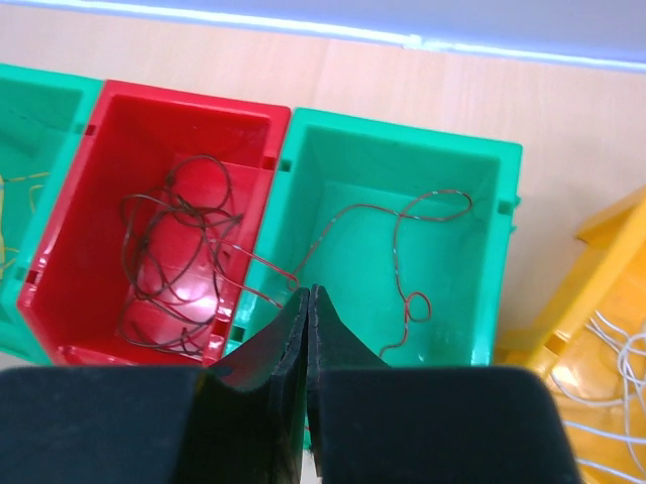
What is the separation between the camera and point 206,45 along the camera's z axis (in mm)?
334

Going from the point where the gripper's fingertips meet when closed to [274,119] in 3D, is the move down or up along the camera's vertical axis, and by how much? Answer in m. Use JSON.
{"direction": "up", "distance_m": 0.087}

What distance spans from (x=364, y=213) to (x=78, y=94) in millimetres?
196

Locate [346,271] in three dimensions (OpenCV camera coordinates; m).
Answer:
(0.015, 0.018, 0.266)

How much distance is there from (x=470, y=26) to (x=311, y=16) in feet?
0.41

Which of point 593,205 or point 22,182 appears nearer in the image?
point 593,205

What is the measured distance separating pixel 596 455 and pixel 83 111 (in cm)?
35.7

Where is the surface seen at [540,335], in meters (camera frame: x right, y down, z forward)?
(0.102, 0.043, 0.188)

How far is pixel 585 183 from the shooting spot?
0.27 metres

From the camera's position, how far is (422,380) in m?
0.03

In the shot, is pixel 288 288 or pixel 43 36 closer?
pixel 288 288

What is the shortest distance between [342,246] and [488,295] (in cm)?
11.0

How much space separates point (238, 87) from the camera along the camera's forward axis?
31.9 centimetres

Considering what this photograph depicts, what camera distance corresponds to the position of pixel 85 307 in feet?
0.78

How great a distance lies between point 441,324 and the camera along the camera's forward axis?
248 mm

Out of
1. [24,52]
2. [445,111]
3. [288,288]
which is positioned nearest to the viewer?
[288,288]

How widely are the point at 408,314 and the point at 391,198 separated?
7.9 centimetres

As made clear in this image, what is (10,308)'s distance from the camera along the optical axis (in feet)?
0.70

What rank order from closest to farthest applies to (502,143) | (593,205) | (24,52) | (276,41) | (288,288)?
(502,143) → (288,288) → (593,205) → (276,41) → (24,52)

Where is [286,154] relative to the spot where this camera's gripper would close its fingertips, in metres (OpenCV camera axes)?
(-0.015, -0.066, 0.059)

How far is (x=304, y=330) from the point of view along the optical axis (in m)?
0.10

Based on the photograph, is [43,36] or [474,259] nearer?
[474,259]

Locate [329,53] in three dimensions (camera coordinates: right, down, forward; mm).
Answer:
(4, -152, 317)

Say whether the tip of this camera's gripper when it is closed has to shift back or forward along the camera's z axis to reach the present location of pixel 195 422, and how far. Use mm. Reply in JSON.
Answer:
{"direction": "back", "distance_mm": 117}

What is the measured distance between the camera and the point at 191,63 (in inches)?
13.02

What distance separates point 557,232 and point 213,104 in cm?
23.0

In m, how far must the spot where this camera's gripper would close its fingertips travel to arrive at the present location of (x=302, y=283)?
0.12
